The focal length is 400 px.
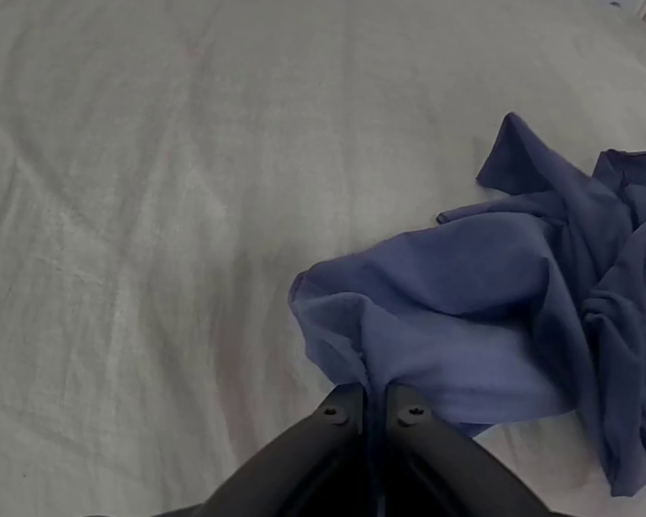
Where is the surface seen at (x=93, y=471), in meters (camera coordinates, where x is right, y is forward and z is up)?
(-0.120, 0.166, -0.111)

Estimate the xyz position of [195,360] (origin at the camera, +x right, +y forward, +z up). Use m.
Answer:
(-0.069, 0.205, -0.056)

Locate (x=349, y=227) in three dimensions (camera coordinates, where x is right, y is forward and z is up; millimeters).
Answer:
(17, 260, 20)

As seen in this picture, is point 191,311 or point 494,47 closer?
point 191,311

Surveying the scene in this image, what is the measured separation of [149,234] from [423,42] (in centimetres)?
36.5

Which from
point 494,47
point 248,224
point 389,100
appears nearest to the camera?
point 248,224

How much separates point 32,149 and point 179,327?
19.6 cm

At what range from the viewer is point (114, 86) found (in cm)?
29.7

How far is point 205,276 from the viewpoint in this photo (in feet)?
0.75

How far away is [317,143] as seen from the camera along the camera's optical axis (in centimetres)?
29.3

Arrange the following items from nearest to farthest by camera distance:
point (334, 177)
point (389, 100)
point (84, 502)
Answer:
point (84, 502) → point (334, 177) → point (389, 100)

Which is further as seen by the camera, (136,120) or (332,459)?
(136,120)

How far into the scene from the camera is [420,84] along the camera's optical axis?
13.92 inches

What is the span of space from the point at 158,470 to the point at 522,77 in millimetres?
506

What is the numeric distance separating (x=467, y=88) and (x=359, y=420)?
0.37m

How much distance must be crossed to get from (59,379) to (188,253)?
10.8cm

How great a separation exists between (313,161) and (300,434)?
8.94 inches

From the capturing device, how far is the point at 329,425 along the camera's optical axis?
3.49 inches

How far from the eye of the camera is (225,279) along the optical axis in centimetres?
23.1

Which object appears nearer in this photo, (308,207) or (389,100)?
(308,207)

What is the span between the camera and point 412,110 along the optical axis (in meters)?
0.33

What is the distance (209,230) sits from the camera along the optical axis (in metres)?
0.24

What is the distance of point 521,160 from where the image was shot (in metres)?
0.26
